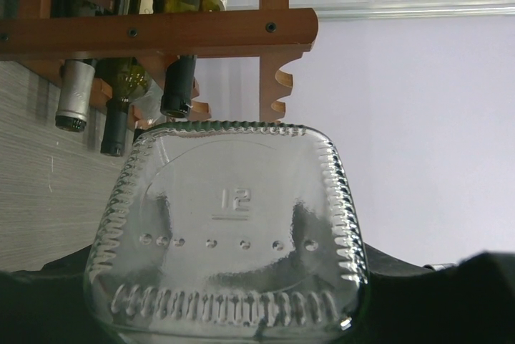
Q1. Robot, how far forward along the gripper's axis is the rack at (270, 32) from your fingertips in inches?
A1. 6.1 in.

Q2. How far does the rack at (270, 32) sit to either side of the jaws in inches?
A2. 1.1 in right to line up with the rack at (270, 32).

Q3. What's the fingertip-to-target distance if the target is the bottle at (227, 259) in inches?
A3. The gap is 3.4 in.

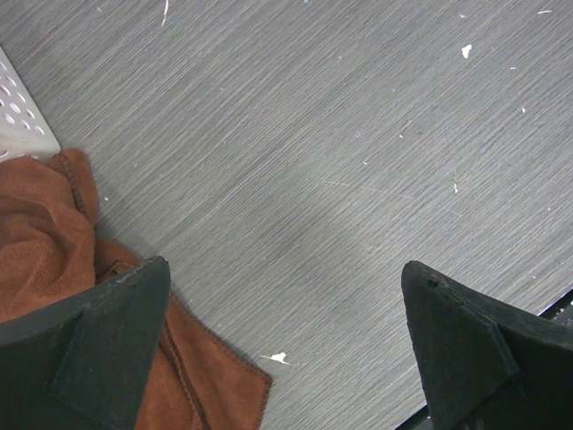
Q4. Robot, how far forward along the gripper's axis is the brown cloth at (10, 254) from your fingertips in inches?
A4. 2.3 in.

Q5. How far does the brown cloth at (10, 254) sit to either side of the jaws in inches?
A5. 7.0 in left to line up with the brown cloth at (10, 254).

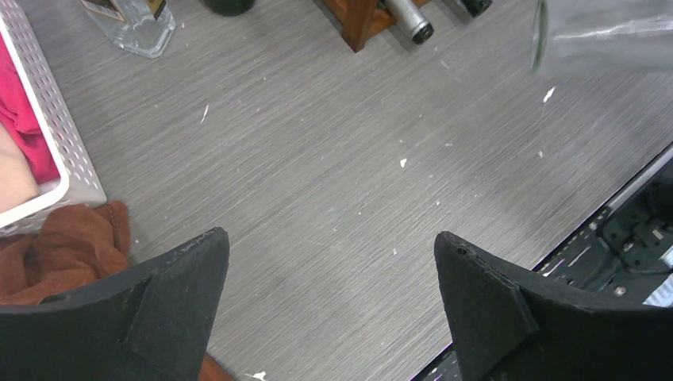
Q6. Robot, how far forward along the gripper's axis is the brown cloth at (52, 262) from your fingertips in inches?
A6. 2.6 in.

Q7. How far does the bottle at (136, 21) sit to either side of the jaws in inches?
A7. 8.2 in left to line up with the bottle at (136, 21).

